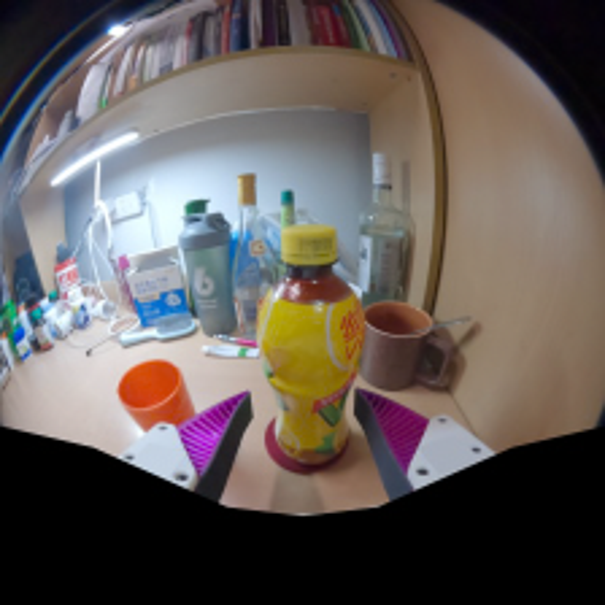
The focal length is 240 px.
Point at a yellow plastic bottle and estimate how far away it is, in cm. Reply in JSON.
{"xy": [309, 336], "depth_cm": 11.5}
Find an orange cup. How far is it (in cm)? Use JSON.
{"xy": [155, 392], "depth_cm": 21.2}
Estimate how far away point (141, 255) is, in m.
0.39
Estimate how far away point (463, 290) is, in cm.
23.6
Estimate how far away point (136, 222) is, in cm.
55.8
